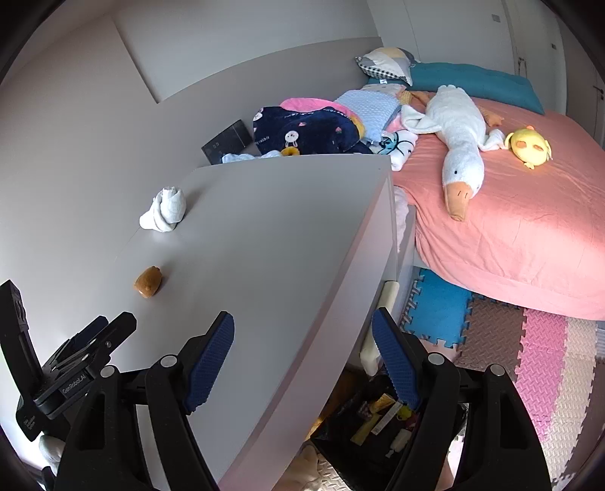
[request] please estimate depth for the spot at (447, 82)
In cm, please. Round it.
[reply] 100 cm
[request] How far into the scene is the spot at (357, 186), counting from the camera? In cm, please. Round it.
[reply] 27 cm
[request] I'm trying to tell which is farther from the camera, the spot at (218, 289) or the spot at (318, 190).
[reply] The spot at (318, 190)
[request] Let me know the depth of the spot at (354, 327). In cm, please. Round it.
[reply] 28 cm
[request] Checking: how far is the spot at (232, 191) from my camera right now? In cm, please. Round it.
[reply] 37 cm
[request] Depth to the spot at (445, 118), please. In cm, please. Round it.
[reply] 64 cm
